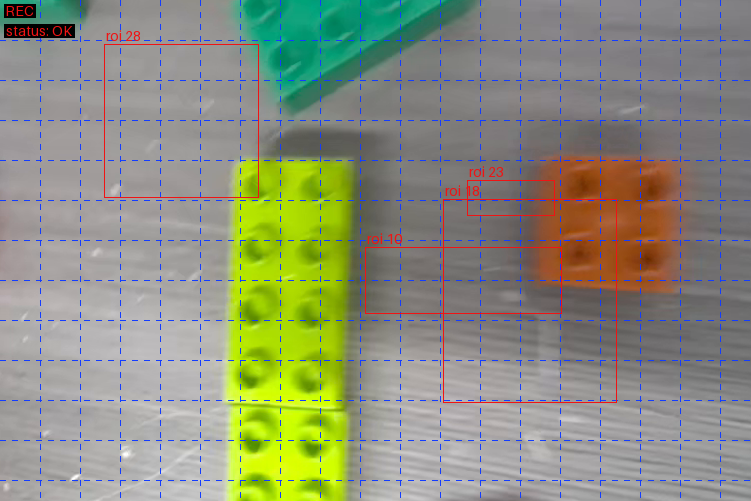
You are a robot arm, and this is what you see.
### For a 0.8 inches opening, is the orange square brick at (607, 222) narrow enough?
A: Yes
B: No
B

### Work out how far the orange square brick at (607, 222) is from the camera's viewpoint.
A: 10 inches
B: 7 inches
B

